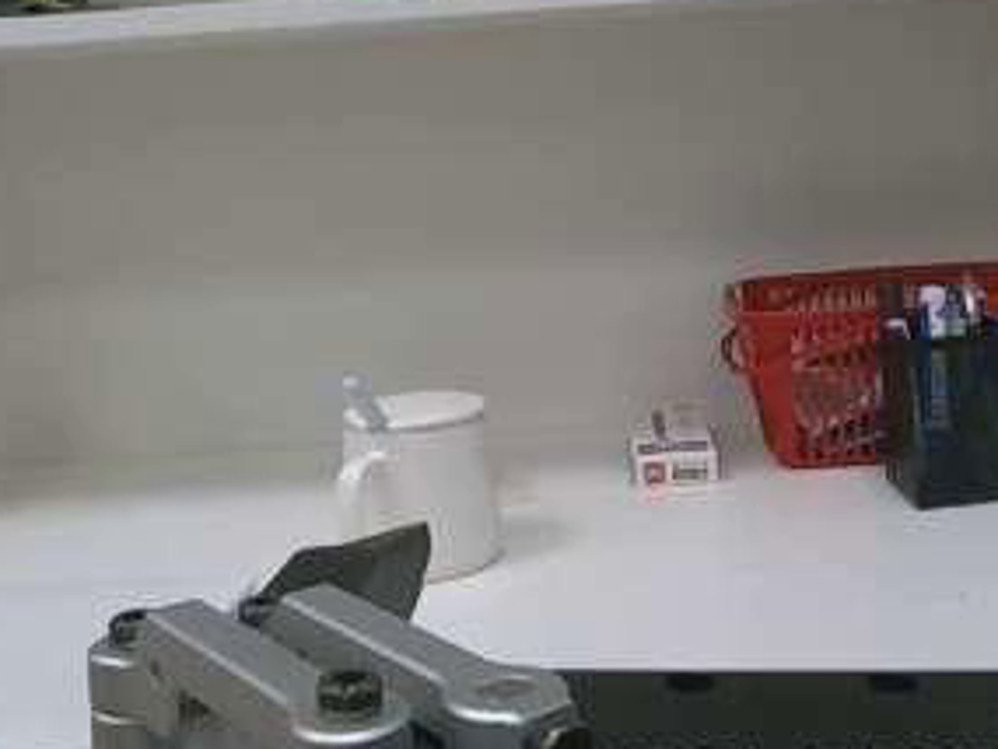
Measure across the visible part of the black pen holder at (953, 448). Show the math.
Real size ≈ 10.5 cm
Opposite edges: (951, 342), (955, 506)
Apparent size = √((955 − 951)² + (506 − 342)²) = 164 px
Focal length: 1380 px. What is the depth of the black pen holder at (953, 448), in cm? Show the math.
Depth = focal length × real size ÷ apparent size = 1380 × 10.5 ÷ 164 = 88.4 cm
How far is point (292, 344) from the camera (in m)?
1.121
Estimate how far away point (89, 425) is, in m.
1.127
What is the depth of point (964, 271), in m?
1.108
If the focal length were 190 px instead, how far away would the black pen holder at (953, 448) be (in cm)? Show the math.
Depth = focal length × real size ÷ apparent size = 190 × 10.5 ÷ 164 = 12.2 cm
